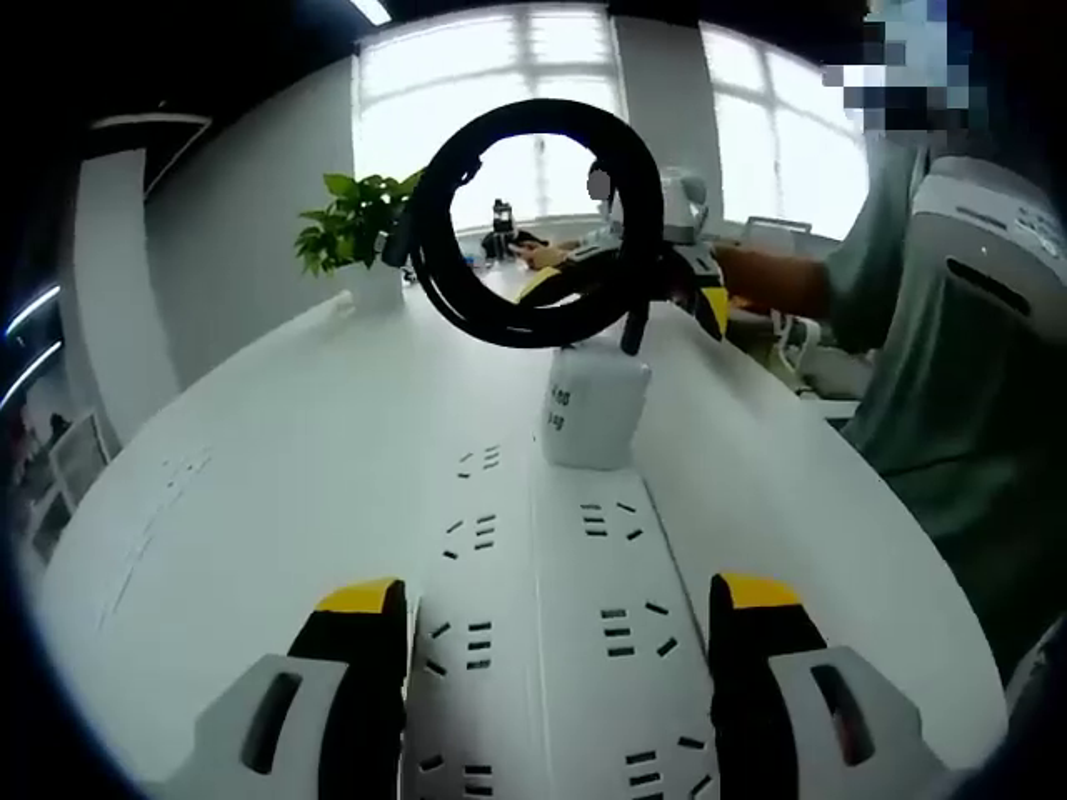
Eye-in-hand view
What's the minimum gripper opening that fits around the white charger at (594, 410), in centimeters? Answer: 3.9 cm
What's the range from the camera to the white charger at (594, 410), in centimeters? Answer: 13.8 cm
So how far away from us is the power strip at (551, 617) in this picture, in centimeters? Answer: 9.4 cm
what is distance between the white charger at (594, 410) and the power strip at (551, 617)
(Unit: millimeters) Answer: 79 mm
